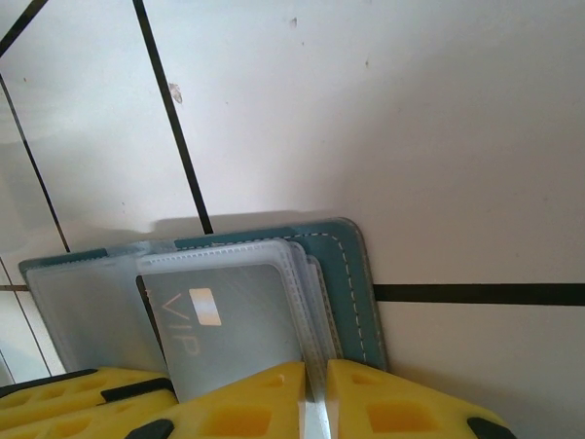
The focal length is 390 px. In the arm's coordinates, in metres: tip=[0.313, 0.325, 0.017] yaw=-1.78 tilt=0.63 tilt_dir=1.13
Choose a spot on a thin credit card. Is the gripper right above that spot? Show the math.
Thin credit card: pixel (221, 320)
Going straight down, the gripper lands at: (319, 379)
Offset right in the image ≈ -0.028 m
Offset up in the image ≈ 0.010 m
Image right, in the arm's axes = (cos(yaw), sin(yaw)) = (cos(-1.78), sin(-1.78)) = (-0.208, -0.978)
Image up, in the arm's axes = (-sin(yaw), cos(yaw)) = (0.978, -0.208)
Move = offset right * image right + offset up * image up = -0.028 * (-0.208, -0.978) + 0.010 * (0.978, -0.208) = (0.016, 0.025) m
Target = tip + move = (0.313, 0.325) + (0.016, 0.025) = (0.329, 0.350) m
Length of the move = sqrt(0.016^2 + 0.025^2) = 0.030 m
Lined up (within 0.02 m)? 0.030 >= 0.02, so no
